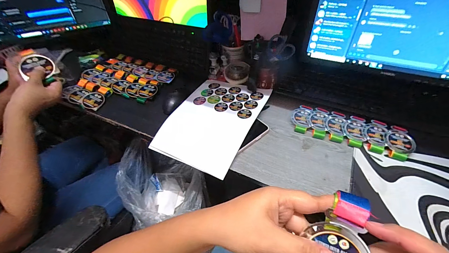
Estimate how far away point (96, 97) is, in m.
0.627
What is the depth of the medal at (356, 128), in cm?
49.6
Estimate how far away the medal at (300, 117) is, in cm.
53.8
